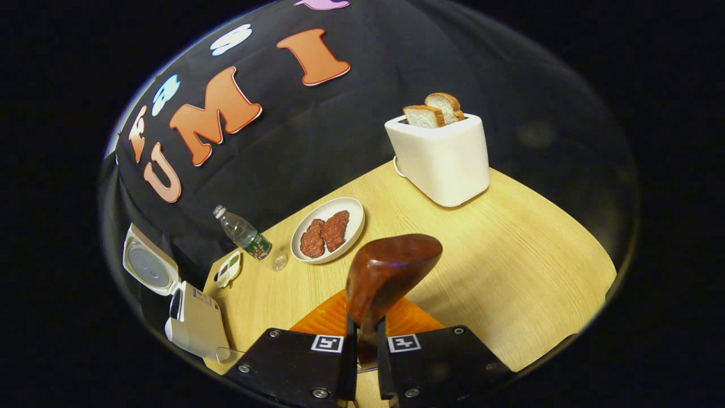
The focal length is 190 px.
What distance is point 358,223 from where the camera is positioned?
0.382 metres

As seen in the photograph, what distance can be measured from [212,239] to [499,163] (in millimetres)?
1341

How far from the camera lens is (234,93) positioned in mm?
359

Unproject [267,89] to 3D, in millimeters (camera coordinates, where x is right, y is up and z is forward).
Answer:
(-303, 424, 395)

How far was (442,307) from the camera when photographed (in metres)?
0.182

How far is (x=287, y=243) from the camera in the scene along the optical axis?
46.5cm

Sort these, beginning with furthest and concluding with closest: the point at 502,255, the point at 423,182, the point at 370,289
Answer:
the point at 423,182 > the point at 502,255 > the point at 370,289

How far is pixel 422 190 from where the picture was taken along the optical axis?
35.4 cm

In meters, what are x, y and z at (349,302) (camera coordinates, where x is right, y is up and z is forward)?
(-0.008, -0.057, 0.084)

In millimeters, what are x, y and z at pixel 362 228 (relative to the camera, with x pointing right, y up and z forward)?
(-2, -45, 351)

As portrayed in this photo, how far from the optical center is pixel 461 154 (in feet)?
0.744

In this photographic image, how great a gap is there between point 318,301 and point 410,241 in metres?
0.280

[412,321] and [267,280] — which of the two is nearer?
[412,321]

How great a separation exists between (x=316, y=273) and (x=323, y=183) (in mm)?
397

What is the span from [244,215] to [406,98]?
79.1 cm

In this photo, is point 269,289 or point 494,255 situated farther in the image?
point 269,289

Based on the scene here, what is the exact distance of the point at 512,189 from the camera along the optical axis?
0.267m

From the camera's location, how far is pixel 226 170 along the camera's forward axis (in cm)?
51.2

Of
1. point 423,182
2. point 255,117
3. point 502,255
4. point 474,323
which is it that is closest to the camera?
point 474,323

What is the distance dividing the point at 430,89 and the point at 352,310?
0.711 metres

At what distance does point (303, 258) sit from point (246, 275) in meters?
0.265

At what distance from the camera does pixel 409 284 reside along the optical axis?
0.068 metres

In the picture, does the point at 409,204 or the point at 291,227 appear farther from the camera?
the point at 291,227
